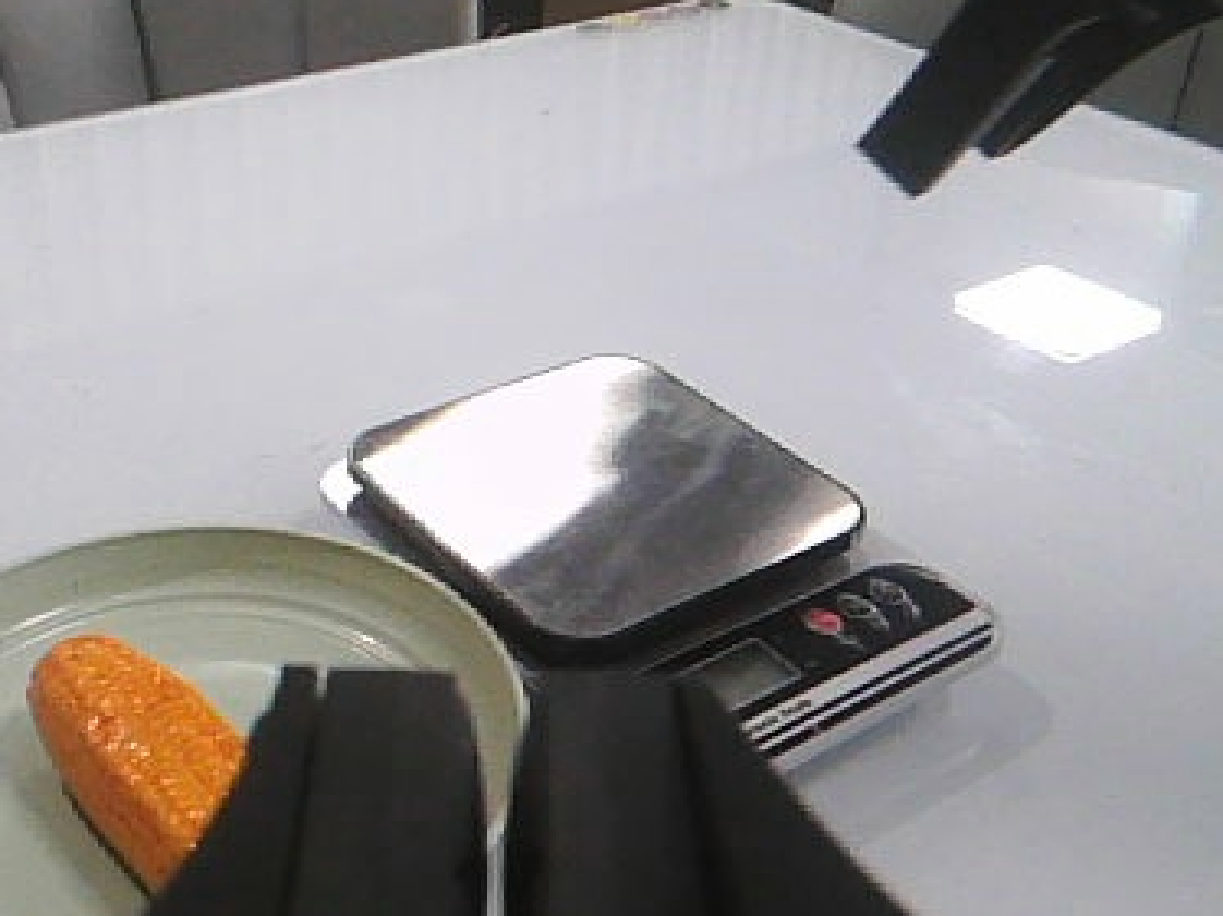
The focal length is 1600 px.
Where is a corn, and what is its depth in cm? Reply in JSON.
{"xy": [145, 757], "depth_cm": 40.9}
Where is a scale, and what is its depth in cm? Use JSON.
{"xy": [622, 528], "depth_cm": 51.9}
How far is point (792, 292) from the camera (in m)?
0.769
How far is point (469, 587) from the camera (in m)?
0.498
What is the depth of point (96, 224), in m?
0.818
